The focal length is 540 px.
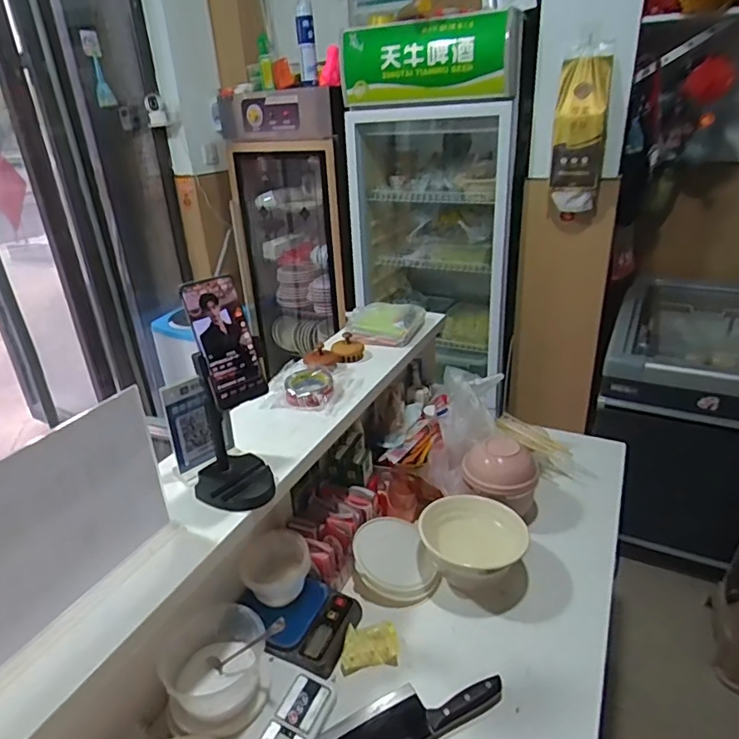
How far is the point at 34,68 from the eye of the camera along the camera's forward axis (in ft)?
6.170

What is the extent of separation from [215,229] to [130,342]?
27.31 inches

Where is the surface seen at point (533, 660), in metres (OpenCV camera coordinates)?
(0.253, 0.449, 0.828)

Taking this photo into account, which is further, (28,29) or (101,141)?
(101,141)

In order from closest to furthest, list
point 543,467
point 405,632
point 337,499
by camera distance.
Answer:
point 405,632 < point 337,499 < point 543,467

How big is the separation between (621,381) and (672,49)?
3.302ft

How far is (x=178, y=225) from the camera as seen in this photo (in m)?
2.638

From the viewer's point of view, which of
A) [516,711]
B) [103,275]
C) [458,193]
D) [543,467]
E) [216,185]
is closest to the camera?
[516,711]

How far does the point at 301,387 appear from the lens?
1.004 metres

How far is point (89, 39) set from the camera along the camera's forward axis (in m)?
2.051

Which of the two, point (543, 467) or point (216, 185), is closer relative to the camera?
point (543, 467)

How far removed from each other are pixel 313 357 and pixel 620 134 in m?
1.211

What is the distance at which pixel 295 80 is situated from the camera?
200.3 centimetres

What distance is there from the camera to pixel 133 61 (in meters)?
2.332

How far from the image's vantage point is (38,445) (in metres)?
0.539

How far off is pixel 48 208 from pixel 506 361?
1.939m

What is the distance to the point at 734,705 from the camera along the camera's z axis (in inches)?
61.00

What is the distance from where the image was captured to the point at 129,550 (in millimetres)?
655

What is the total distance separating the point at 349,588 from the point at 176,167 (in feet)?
7.222

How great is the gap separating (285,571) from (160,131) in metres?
2.181

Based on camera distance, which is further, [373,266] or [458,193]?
[373,266]

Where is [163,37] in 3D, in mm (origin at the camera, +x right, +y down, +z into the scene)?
(-844, -1362, 2196)

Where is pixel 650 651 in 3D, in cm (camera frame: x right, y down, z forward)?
(89.9, 90.2, 171.6)
